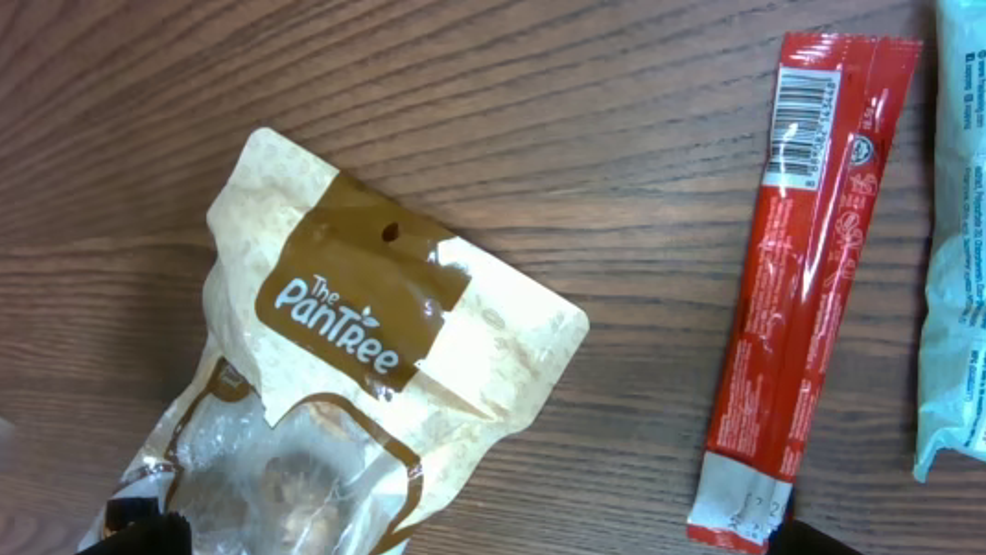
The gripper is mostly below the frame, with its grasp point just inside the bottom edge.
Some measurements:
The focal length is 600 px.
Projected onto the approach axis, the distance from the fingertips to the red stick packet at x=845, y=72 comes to 0.11 metres.
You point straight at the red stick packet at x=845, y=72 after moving 0.10 metres right and 0.07 metres up.
